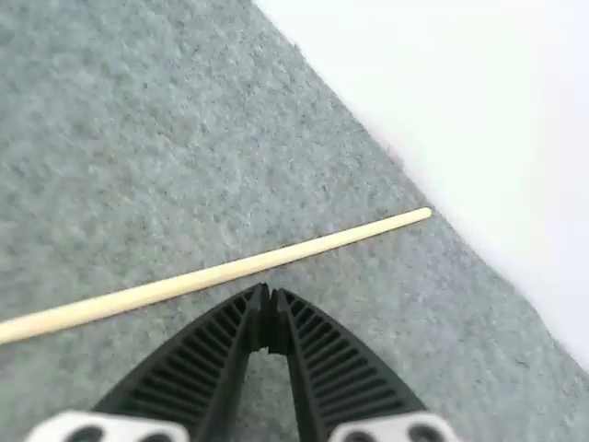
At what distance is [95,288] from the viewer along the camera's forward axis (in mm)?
136

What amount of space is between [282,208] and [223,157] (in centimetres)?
3.6

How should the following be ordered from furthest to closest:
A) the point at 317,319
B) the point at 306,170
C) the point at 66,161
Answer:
1. the point at 306,170
2. the point at 66,161
3. the point at 317,319

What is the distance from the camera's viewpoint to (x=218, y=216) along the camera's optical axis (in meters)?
0.174

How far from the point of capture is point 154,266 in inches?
5.90

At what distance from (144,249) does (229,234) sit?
0.036 metres

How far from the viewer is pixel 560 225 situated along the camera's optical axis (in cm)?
23.0

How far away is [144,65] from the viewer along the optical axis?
18.5 centimetres

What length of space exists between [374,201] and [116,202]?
0.451 ft

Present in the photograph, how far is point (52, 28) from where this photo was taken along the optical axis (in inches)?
6.62

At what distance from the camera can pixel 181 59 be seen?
198 mm

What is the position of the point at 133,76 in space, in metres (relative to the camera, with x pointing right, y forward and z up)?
(-0.067, 0.179, 0.062)

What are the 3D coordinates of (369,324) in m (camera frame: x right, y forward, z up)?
(0.037, 0.194, -0.048)

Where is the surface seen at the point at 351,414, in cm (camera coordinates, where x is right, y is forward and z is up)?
(1.2, 8.1, -3.7)

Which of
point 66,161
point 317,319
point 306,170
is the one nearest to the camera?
point 317,319

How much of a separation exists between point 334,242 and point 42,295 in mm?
122

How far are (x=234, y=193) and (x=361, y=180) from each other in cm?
8.5

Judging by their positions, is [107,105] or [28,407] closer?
[28,407]

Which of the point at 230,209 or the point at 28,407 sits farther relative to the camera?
the point at 230,209

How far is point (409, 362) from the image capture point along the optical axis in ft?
0.648

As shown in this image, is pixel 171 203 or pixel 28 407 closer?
pixel 28 407

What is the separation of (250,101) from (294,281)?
3.76 inches

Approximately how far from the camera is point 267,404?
149 mm
